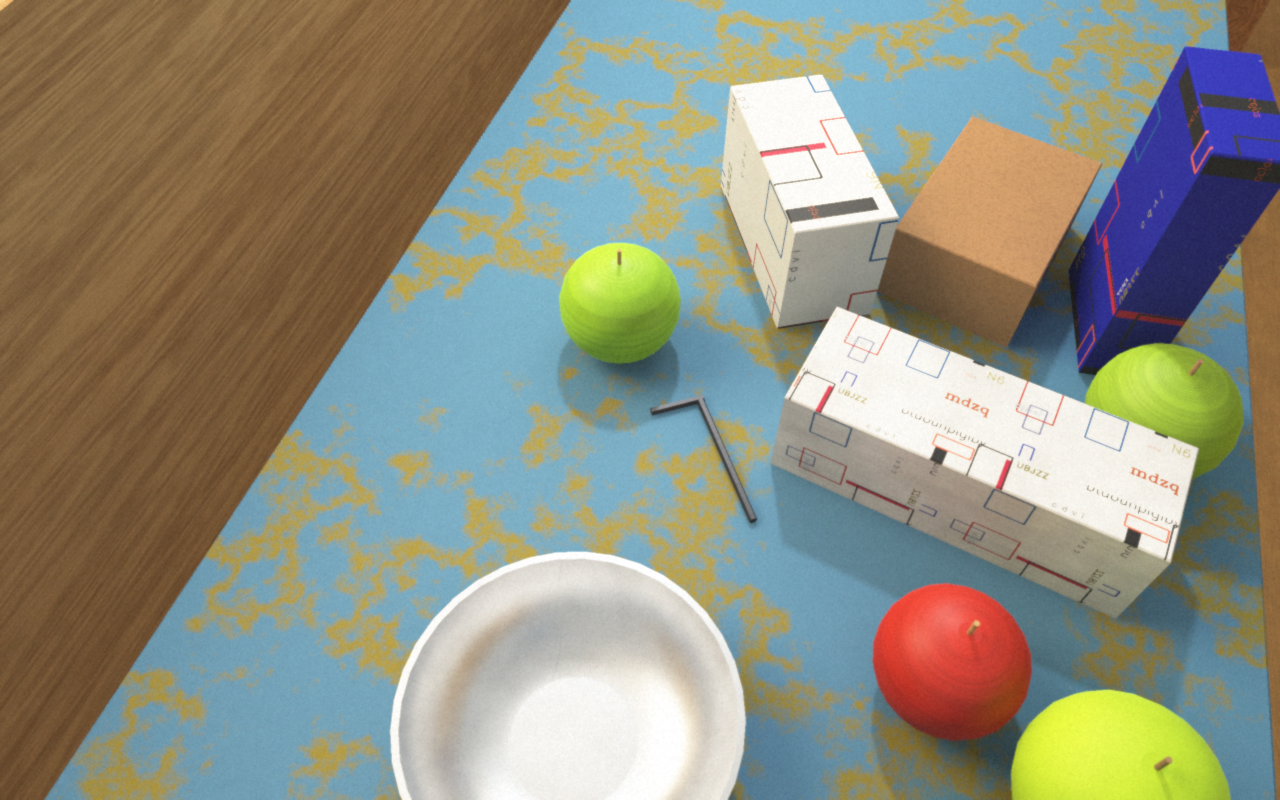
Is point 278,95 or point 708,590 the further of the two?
point 278,95

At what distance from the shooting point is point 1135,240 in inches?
20.41

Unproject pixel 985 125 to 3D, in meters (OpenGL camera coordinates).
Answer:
(0.224, 0.178, -0.627)

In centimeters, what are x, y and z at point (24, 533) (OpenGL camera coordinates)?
(-36.6, -7.9, -57.3)

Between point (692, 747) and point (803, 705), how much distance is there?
60 mm

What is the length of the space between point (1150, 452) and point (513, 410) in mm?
333

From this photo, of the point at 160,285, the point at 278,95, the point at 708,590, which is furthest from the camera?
the point at 278,95

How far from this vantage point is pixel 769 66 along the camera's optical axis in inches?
29.69

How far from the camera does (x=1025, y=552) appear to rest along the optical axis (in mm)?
480

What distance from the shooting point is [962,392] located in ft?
1.60

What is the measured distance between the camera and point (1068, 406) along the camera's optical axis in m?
0.48

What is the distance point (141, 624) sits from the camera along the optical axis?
2.309 ft

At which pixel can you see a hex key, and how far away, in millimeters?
(718,445), 538 millimeters

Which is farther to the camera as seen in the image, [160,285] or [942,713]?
[160,285]

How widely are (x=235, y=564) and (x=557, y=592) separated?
0.17 meters

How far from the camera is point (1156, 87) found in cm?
74.1

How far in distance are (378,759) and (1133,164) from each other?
19.80 inches

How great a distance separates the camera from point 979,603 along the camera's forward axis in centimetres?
42.3
